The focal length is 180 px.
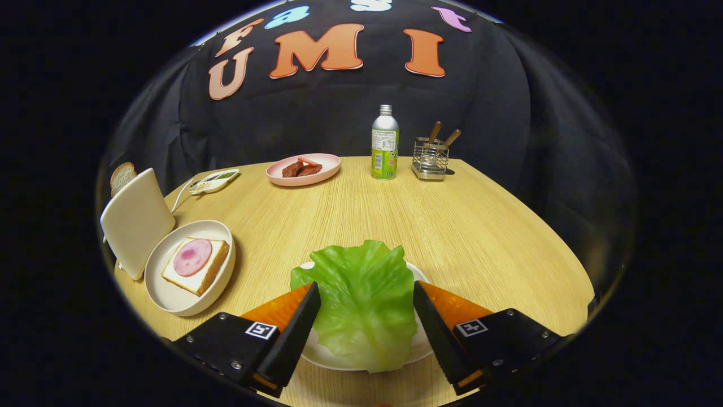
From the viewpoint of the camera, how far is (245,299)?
152 millimetres

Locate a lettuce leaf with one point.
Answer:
(361, 299)

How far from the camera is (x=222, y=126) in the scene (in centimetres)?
61.7

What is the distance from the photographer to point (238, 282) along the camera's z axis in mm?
172

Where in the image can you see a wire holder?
(431, 158)

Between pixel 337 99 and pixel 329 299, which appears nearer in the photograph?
pixel 329 299

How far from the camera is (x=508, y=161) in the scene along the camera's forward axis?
564mm

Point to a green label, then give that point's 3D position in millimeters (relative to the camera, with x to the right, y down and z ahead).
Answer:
(384, 144), at (42, -173, 397)

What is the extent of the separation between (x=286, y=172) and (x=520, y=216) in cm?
58.6

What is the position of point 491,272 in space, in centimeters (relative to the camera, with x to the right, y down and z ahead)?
(16.2, 9.1, 18.8)

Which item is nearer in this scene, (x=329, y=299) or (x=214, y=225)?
(x=329, y=299)

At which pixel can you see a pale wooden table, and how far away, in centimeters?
(480, 225), 28.3 centimeters

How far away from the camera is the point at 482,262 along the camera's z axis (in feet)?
0.679

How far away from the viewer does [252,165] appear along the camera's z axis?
63.1cm

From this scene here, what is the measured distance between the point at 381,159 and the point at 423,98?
1.375 feet

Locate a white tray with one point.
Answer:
(421, 345)

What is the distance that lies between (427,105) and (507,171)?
444mm

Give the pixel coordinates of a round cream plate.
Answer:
(169, 294)

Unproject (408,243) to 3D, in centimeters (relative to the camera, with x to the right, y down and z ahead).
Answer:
(5.8, 5.1, 25.0)

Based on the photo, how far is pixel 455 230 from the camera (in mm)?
274

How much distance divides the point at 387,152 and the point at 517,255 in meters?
0.361

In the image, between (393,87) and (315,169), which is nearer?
(315,169)

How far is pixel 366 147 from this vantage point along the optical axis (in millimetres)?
700
